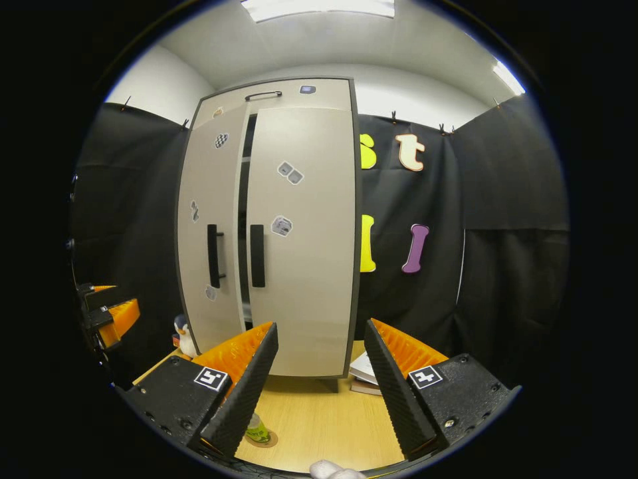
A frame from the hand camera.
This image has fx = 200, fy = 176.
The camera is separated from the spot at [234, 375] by 0.070 m.
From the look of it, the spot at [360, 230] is 0.441 m from the camera.
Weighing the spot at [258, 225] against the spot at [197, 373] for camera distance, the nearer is the spot at [197, 373].
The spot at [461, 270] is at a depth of 1.005 m.
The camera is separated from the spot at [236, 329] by 0.441 m.
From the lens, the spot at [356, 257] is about 0.443 m away.
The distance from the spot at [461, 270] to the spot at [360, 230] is 1.012 m.
